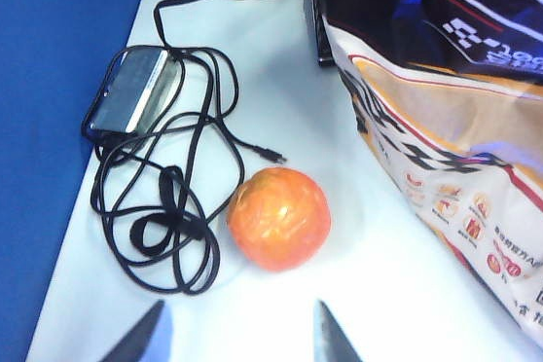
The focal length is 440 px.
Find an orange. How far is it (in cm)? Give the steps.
Pixel: (278, 213)
Opposite edges: (241, 248), (319, 187)
Span in pixels = √((319 − 241)² + (248 − 187)²) = 99 px
True span ≈ 6.9 cm
Distance from the camera = focal length × true span / span in pixels = 440 × 6.9 / 99 = 30.7 cm
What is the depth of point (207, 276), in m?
0.347
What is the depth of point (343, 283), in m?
0.331
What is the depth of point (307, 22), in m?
0.516
